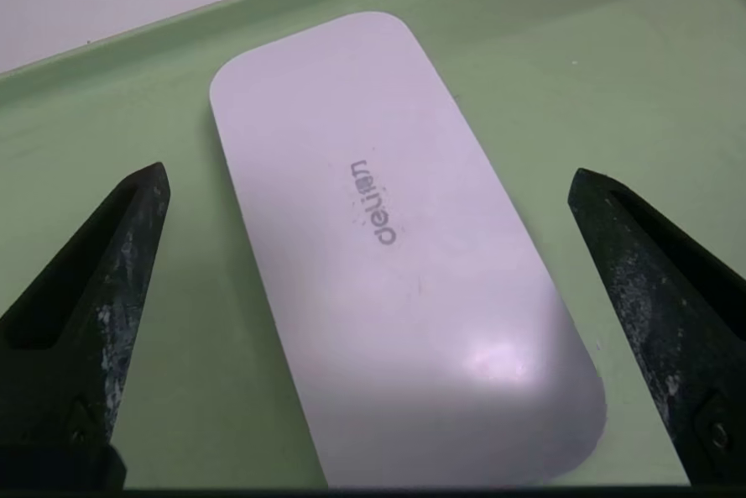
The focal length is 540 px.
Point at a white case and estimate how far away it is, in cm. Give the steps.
Position in the image: (378, 254)
Endpoints: (270, 307), (522, 223)
Apparent size = √((522 − 270)² + (307 − 223)²) = 266 px
Physical size ≈ 6.0 cm
Depth = focal length × physical size ÷ apparent size = 540 × 6.0 ÷ 266 = 12.2 cm
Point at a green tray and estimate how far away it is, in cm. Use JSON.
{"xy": [631, 86], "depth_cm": 16.7}
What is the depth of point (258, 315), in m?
0.151
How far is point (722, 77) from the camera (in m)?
0.165
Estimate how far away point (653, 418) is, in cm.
12.8
